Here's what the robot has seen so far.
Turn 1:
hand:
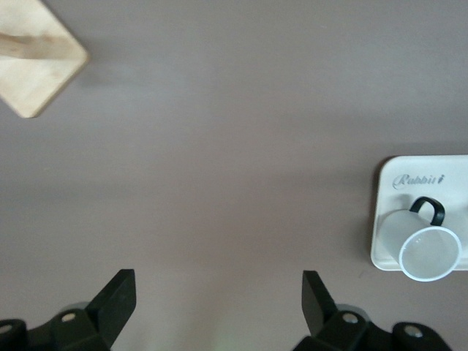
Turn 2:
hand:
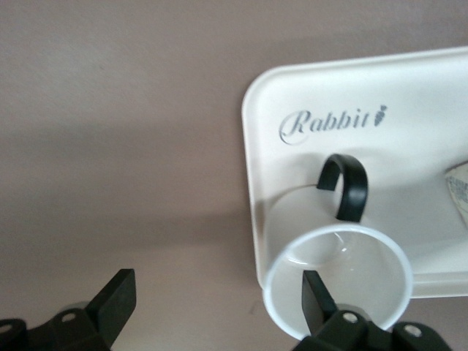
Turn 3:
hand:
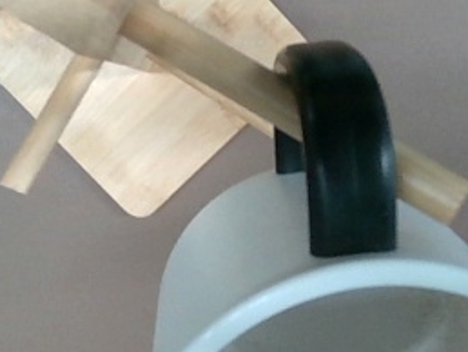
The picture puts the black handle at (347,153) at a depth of 5 inches.
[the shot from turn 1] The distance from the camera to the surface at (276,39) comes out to 18 inches.
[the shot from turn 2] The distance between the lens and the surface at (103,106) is 9 inches.
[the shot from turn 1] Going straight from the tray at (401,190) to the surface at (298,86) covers 10 inches.
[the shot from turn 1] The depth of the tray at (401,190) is 20 inches.
